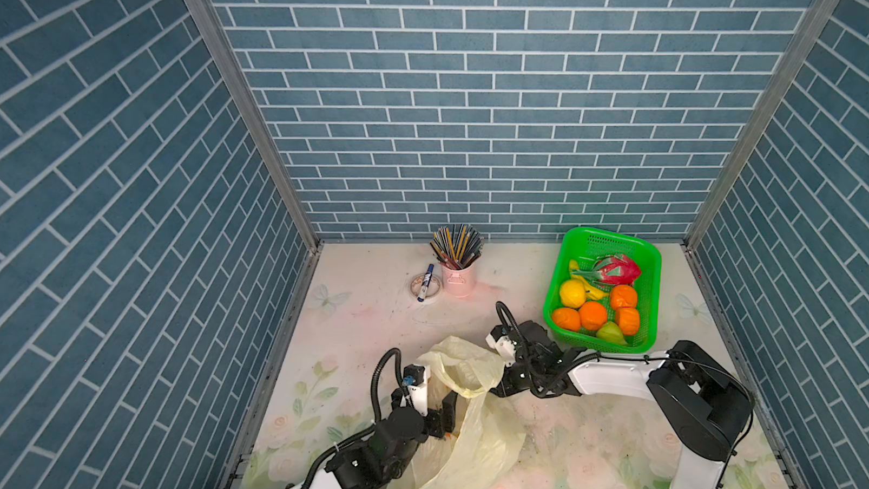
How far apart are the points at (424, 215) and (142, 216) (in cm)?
66.1
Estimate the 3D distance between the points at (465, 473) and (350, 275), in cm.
67.2
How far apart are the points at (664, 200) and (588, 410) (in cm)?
64.7
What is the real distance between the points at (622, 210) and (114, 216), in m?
1.132
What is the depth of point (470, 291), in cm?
110.2
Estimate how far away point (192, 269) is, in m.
0.766
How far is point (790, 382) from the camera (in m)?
0.874
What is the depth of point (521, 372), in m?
0.796
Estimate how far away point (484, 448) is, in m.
0.724
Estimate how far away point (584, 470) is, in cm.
82.0
